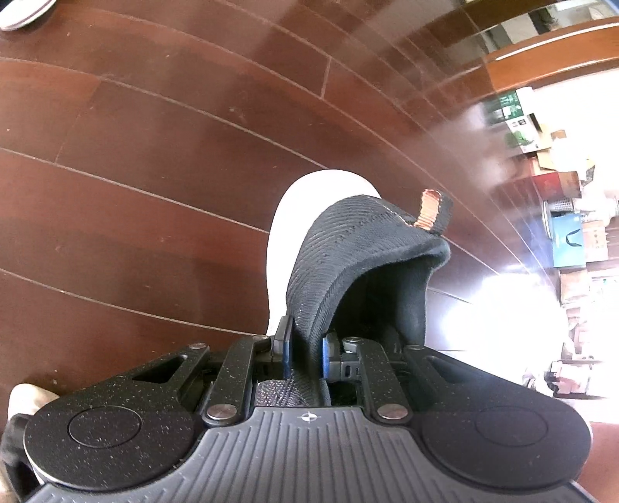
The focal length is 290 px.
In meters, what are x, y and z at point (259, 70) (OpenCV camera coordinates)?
(-0.075, -0.280, 0.353)

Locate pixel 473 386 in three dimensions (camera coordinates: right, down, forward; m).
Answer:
(0.043, 0.033, 0.063)

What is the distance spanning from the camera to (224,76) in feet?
1.061

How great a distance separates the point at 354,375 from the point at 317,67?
48.7 cm

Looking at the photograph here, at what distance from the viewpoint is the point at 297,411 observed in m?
0.060

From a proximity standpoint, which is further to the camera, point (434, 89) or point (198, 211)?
point (434, 89)

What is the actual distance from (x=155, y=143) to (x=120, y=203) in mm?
83

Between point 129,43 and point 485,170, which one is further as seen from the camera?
point 485,170

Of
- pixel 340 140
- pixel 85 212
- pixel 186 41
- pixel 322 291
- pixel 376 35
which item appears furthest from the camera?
pixel 376 35

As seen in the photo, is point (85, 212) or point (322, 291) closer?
point (322, 291)

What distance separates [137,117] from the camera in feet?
0.850

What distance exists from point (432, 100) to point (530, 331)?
1.151 m

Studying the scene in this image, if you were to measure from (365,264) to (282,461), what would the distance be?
3.26 inches

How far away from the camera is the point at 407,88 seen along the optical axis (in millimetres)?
569

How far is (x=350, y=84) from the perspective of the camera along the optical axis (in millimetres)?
456

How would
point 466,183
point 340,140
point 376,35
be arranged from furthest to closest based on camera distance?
point 466,183 → point 376,35 → point 340,140

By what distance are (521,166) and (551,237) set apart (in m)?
0.897

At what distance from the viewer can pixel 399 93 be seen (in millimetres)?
545

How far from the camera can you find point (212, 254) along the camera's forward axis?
0.971ft

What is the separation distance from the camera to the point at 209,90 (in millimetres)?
312

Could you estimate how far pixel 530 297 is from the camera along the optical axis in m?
1.062

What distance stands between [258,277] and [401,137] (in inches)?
16.14

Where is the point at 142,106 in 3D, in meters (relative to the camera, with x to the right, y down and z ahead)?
(-0.196, -0.182, 0.263)
